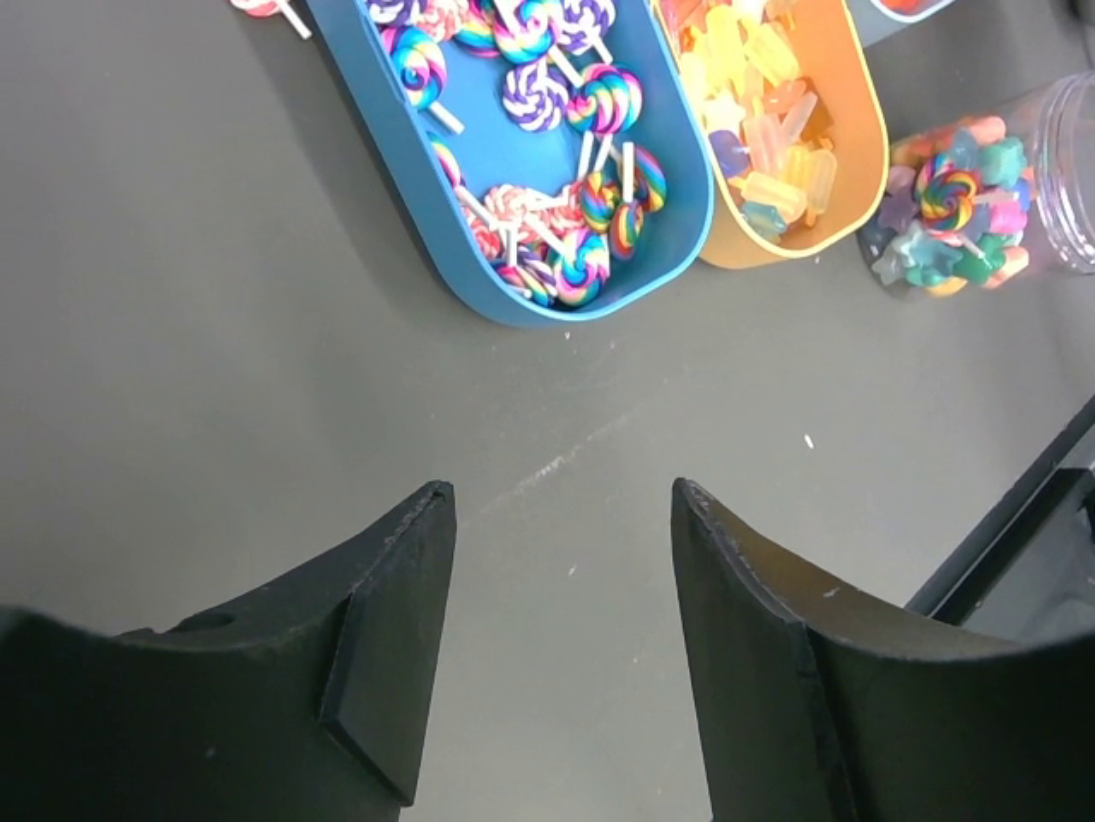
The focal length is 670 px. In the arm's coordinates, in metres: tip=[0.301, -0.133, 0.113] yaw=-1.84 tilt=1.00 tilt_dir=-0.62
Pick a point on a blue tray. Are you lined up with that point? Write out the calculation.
Blue tray: pixel (497, 153)
Going straight down, the gripper lands at: (431, 476)
Error right in the image ≈ 0.020 m
Error up in the image ≈ 0.118 m
Image right, in the arm's axes = (cos(yaw), sin(yaw)) = (cos(-1.84), sin(-1.84)) = (-0.266, -0.964)
Image up, in the arm's axes = (-sin(yaw), cos(yaw)) = (0.964, -0.266)
Move = error right · image right + error up · image up = 0.020 · (-0.266, -0.964) + 0.118 · (0.964, -0.266) = (0.108, -0.051) m
New position = tip + move = (0.301, -0.133) + (0.108, -0.051) = (0.409, -0.184) m
Length of the move = √(0.108² + (-0.051)²) = 0.119 m
Lined up (within 0.02 m)? 0.119 ≥ 0.02, so no
